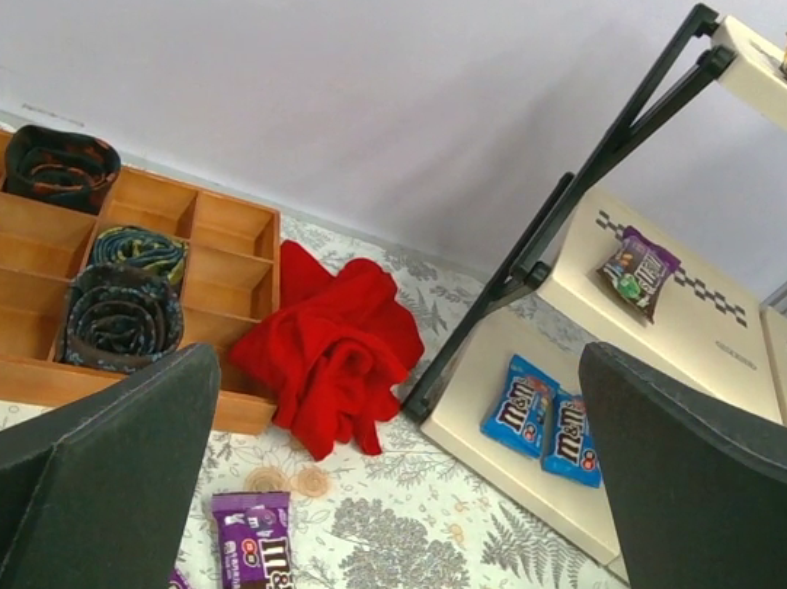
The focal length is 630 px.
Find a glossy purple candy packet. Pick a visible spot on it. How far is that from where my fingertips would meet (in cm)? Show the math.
Where the fingertips would meet: pixel (402, 349), depth ≈ 14.9 cm
Glossy purple candy packet: pixel (248, 511), depth ≈ 47.4 cm
Ahead = object depth - fingertip depth = 47.4 - 14.9 = 32.5 cm
Right of the fingertips ≈ -12.2 cm
Down from the fingertips ≈ 16.5 cm
Distance = sqrt(ahead^2 + right^2 + down^2) = sqrt(32.5^2 + (-12.2)^2 + 16.5^2) = 38.4 cm
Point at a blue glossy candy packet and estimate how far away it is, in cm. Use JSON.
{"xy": [514, 423], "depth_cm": 63.7}
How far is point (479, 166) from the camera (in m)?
0.797
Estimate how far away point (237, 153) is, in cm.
75.4
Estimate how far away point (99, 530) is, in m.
0.090
